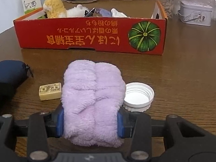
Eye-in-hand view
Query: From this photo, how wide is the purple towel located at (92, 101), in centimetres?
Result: 4.4 cm
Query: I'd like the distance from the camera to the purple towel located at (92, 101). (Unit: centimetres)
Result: 12.0 cm
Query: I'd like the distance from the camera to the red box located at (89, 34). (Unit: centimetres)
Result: 32.0 cm
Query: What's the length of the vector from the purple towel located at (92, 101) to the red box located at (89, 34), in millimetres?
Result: 217 mm
